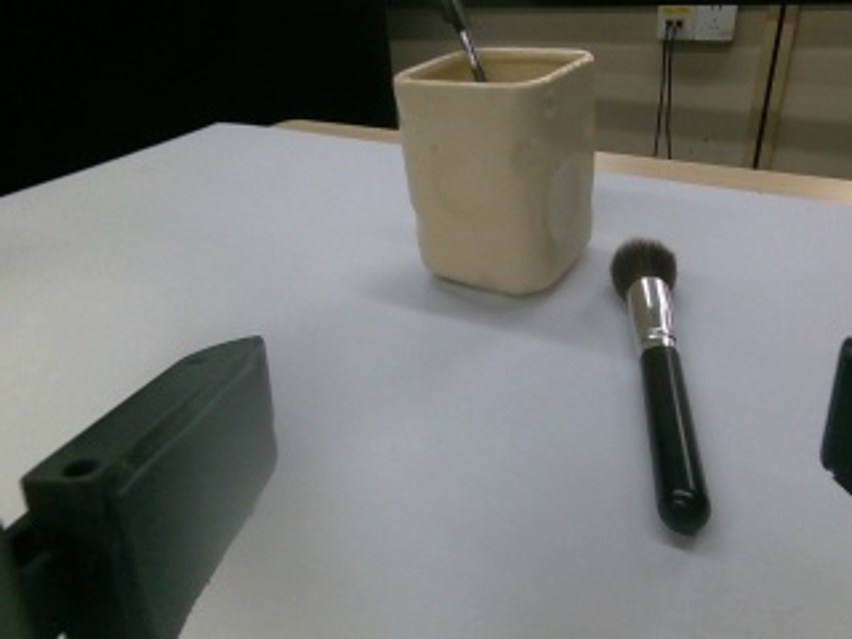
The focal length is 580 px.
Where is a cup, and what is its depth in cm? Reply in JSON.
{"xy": [496, 134], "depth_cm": 25.2}
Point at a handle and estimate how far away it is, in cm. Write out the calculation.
Location: (677, 469)
Edge pixels: (650, 443), (692, 437)
Span in pixels = sqrt((692 - 650)^2 + (443 - 437)^2) = 42 px
Physical span: about 1.4 cm
Depth = focal length * physical span / span in pixels = 580 * 1.4 / 42 = 19.3 cm
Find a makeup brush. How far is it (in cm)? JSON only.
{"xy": [642, 270], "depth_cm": 28.2}
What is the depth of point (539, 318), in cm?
29.1
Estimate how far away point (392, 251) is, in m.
0.36
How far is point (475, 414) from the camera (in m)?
0.24
